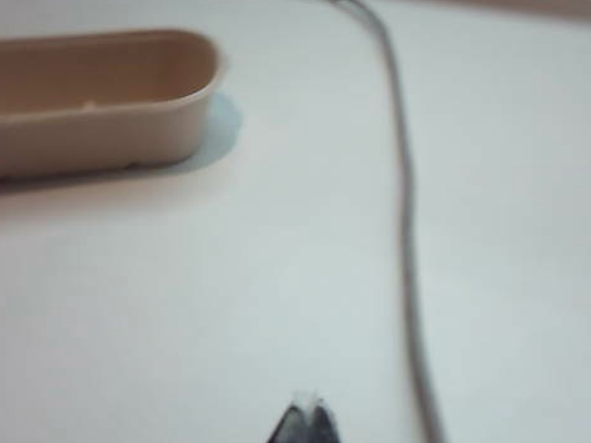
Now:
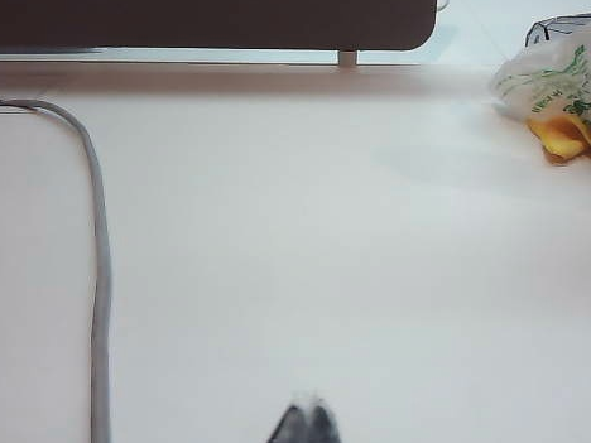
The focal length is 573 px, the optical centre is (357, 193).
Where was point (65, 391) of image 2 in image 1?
[380, 277]
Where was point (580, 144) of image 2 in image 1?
out of view
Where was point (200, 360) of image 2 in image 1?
[509, 286]
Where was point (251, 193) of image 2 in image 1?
[554, 123]
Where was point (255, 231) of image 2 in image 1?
[561, 165]
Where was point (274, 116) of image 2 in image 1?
[576, 44]
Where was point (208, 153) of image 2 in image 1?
[506, 72]
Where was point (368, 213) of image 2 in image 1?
out of view
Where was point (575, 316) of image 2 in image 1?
out of view
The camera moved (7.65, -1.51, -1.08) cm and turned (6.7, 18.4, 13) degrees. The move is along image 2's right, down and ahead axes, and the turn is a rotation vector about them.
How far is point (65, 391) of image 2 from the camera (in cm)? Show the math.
Match in image 1: (380, 277)
Lens distortion: small
Corrected for the turn = (380, 277) rotated by (-6.7, -18.4, -13) degrees = (219, 365)
Shift in x = 219 - 65 = 154 px
Pixels from centre = 219 - 357 = -138 px
Depth = (focal length × move right - pixels from centre × move ahead) / shift = (573 × 7.65 - (-138) × (-1.08)) / 154 = (4383.45 - 149.04) / 154 = 4234.41 / 154 = 27.5 cm
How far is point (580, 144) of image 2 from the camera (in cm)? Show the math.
Match in image 1: out of view, so can't triangulate
Depth by eye ≈ 50.2 cm
